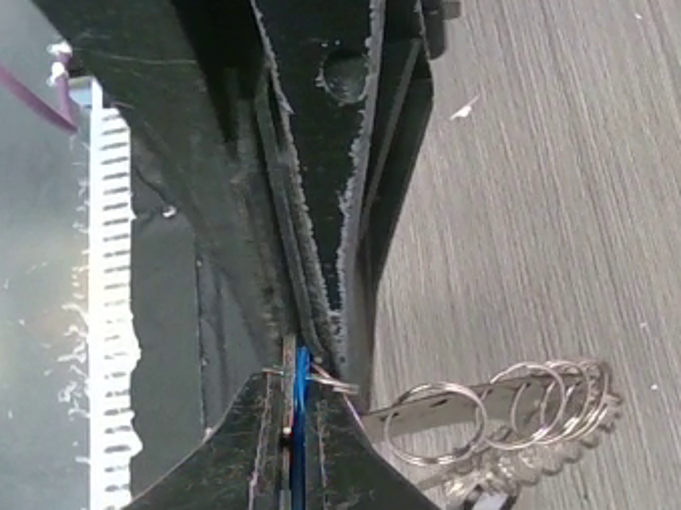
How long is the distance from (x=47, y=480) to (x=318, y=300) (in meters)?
0.345

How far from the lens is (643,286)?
0.439m

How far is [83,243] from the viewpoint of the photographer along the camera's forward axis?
48.5 centimetres

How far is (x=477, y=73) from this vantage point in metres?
0.505

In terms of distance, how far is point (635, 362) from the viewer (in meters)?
0.423

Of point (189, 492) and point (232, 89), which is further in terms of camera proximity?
point (232, 89)

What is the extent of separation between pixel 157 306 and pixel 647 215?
0.944ft

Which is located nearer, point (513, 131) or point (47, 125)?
point (513, 131)

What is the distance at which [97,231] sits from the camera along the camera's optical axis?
0.488 meters

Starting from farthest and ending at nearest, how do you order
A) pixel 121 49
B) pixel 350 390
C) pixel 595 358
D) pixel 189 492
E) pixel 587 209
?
pixel 587 209 > pixel 595 358 > pixel 350 390 > pixel 121 49 > pixel 189 492

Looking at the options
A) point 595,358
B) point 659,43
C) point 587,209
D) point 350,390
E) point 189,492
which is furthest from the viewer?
point 659,43

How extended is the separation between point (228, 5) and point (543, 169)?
38.0 centimetres

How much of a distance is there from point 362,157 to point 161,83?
0.035 meters

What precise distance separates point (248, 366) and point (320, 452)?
34.5 centimetres

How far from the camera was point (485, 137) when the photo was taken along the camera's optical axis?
1.596 feet

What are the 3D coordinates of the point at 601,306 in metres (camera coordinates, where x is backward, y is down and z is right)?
(-0.437, 0.029, 0.143)

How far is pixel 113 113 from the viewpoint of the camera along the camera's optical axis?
521 millimetres

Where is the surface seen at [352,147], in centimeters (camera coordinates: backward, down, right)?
(-13.0, -1.7, 0.2)

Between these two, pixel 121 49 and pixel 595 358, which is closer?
pixel 121 49

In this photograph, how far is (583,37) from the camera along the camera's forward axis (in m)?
0.506

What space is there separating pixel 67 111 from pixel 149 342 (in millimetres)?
178

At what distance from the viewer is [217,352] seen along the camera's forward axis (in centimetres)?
44.8

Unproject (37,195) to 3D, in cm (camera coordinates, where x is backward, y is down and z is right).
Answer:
(-50.3, -3.8, -19.6)
